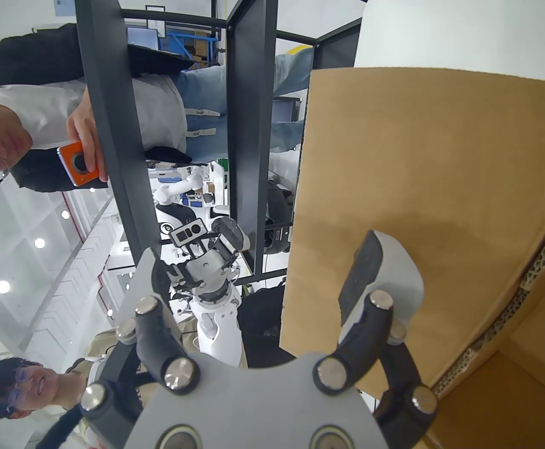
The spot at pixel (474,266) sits 8.7 centimetres from the camera.
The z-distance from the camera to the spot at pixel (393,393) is 6.6 centimetres.
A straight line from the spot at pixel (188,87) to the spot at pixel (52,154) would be 46.6 centimetres long.
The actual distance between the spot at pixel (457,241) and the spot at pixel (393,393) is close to 6.8 centimetres.
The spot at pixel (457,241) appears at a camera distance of 8.7 centimetres.
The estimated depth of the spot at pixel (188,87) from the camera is 70.8 centimetres.
